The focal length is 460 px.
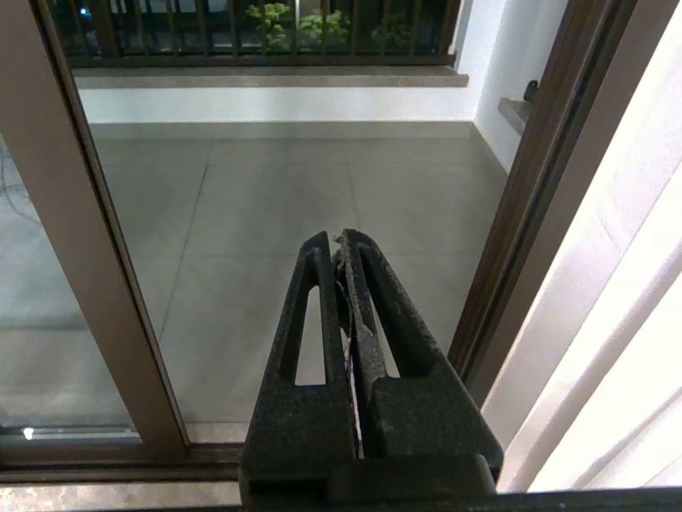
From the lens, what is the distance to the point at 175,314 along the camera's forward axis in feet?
4.102

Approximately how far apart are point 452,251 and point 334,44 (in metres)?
1.021

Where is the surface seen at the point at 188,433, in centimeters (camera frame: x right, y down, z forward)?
(-35.4, 41.1, 102.7)

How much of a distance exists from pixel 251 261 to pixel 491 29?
1.297 m

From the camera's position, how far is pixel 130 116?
1894mm

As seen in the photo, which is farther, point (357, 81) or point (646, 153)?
point (357, 81)

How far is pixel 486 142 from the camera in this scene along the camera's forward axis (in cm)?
194.1

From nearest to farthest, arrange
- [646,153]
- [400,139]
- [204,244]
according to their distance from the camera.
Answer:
[646,153] < [204,244] < [400,139]

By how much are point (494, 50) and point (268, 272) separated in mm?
1267

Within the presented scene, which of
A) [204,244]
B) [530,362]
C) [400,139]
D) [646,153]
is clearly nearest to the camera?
[646,153]

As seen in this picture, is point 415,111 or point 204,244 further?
point 415,111

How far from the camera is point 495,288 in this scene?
64.5 cm

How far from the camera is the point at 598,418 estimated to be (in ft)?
1.665

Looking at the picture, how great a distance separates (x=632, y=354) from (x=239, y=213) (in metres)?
1.293

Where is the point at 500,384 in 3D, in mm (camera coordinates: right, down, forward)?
(233, 189, 691)

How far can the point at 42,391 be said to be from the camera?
31.98 inches

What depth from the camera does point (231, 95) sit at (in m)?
1.874

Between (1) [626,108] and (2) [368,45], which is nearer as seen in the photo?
(1) [626,108]

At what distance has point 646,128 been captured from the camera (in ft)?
1.371

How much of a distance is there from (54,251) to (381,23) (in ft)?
5.460

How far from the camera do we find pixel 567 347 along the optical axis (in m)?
0.534

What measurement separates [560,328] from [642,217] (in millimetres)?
169

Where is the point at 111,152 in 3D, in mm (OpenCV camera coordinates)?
(-921, -416, 1753)
